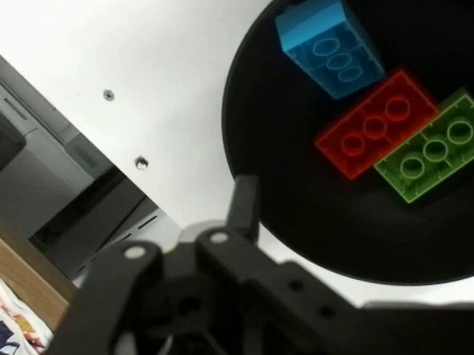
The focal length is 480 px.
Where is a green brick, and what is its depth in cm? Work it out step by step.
Position in the image: (457, 136)
Endpoints: (421, 130), (456, 170)
Size in the image = √((456 - 421)² + (170 - 130)²) = 53 px
Real size ≈ 2.9 cm
Depth = focal length · real size / size in the image = 480 · 2.9 / 53 = 26.3 cm
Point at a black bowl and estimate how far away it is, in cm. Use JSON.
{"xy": [466, 19], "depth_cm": 24.1}
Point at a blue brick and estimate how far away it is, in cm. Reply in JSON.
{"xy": [327, 43], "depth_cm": 22.7}
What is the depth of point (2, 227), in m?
0.520
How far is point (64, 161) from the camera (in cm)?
102.0
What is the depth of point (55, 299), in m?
0.537
